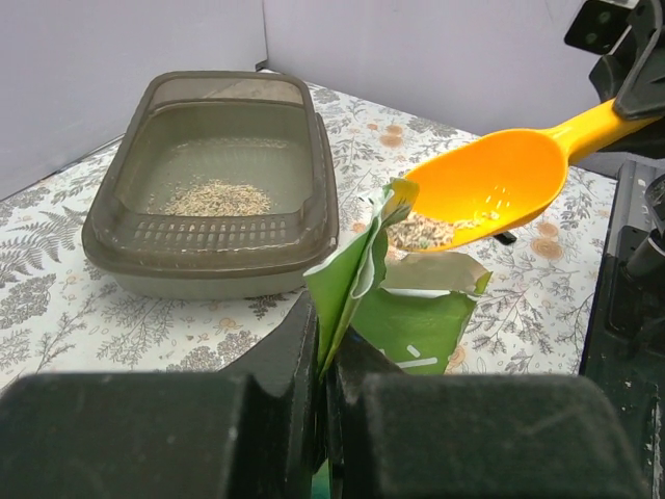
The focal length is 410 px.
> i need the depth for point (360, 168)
It's roughly 62.8 centimetres from the lens.
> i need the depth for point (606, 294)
It's roughly 46.7 centimetres from the lens.
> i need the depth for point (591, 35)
It's roughly 34.9 centimetres from the lens.
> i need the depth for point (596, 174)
It's roughly 69.4 centimetres from the lens.
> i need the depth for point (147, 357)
It's roughly 38.9 centimetres from the lens.
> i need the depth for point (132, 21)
It's roughly 63.1 centimetres from the lens.
